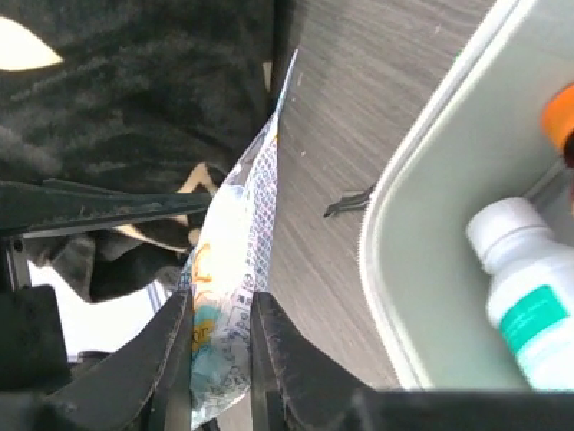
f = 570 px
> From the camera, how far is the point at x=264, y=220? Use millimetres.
around 153 millimetres
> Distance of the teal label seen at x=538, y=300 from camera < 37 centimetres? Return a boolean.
true
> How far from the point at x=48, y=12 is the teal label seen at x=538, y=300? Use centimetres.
around 38.7 centimetres
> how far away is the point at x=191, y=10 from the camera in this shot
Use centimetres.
around 44.4 centimetres
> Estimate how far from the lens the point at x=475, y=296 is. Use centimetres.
around 24.7 centimetres
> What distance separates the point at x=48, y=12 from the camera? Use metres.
around 0.414 metres
